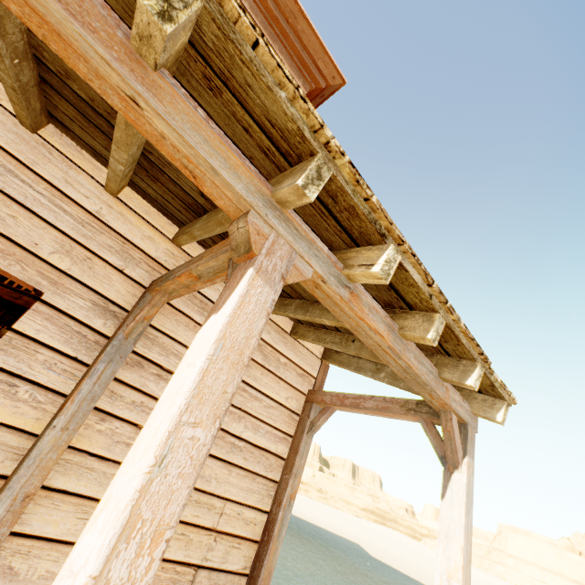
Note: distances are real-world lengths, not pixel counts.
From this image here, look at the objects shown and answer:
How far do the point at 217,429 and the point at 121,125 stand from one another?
1560mm

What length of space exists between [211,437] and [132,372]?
200 centimetres

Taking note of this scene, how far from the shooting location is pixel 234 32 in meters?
1.00

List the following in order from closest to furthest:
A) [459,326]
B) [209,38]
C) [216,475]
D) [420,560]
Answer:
[209,38] < [459,326] < [216,475] < [420,560]

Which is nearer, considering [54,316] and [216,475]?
[54,316]

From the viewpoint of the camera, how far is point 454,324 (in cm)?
191

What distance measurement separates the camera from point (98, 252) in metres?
2.56

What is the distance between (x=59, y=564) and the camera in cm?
207

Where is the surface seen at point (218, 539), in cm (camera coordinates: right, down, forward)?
(-72, 240, 284)

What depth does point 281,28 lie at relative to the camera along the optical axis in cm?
444

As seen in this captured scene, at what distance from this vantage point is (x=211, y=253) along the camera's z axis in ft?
6.09

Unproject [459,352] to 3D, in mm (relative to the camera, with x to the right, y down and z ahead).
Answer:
(1214, 436, 2129)

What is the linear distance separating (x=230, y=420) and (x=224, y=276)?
77.4 inches

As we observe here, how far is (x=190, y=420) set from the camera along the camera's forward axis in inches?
36.5

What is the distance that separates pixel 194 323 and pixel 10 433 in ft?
5.01

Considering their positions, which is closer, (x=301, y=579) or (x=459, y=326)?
(x=459, y=326)

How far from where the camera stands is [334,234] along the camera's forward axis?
5.50 feet

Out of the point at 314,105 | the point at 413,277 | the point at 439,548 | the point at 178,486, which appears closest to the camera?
the point at 178,486

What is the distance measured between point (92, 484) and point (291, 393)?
2.15 metres

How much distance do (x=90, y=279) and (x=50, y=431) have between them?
1172mm

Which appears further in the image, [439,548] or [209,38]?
[439,548]

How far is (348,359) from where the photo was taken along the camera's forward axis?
12.8ft

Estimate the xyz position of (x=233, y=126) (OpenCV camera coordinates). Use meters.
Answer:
(-0.27, -0.77, 1.36)
